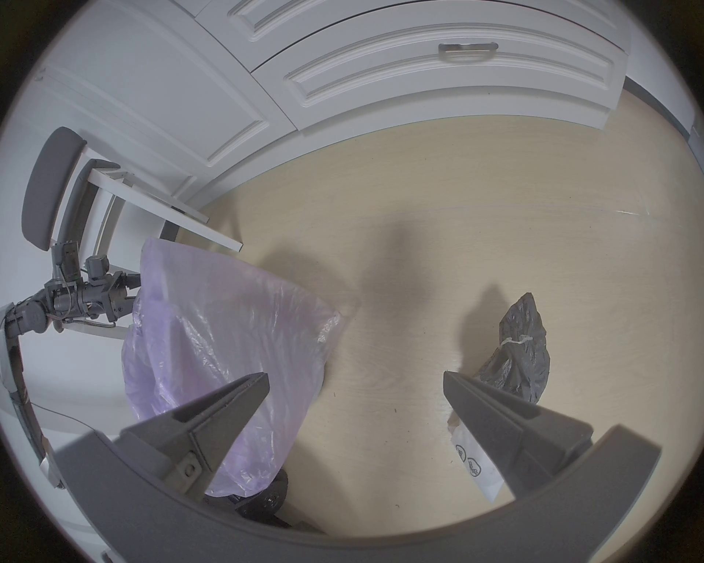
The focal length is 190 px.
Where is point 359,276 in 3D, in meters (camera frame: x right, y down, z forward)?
(0.014, -0.009, 0.321)

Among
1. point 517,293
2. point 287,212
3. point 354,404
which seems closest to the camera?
point 517,293

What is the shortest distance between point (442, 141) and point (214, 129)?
568 mm

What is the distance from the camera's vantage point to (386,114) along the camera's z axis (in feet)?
1.120

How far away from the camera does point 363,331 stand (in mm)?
295

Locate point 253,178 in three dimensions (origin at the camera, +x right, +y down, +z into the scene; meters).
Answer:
(-0.347, -0.363, 0.576)

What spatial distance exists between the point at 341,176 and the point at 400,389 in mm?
431

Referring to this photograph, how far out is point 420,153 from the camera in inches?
13.03

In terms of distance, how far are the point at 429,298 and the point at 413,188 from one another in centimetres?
20.0

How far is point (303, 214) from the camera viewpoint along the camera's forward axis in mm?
416

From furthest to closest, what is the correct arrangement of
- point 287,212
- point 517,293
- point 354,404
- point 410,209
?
point 287,212, point 410,209, point 354,404, point 517,293

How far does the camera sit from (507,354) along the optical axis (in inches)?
4.87

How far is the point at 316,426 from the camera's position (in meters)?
0.279

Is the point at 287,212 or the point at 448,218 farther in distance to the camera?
the point at 287,212

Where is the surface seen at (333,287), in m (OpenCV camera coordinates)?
(-0.033, 0.010, 0.338)

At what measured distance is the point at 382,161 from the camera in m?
0.363

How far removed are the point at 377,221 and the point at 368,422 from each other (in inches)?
13.20

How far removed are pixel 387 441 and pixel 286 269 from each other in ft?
1.201

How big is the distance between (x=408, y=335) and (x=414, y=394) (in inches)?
3.39

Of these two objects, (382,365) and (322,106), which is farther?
(322,106)

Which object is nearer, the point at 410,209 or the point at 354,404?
the point at 354,404

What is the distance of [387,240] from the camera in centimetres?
31.5

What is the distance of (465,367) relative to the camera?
0.220 meters
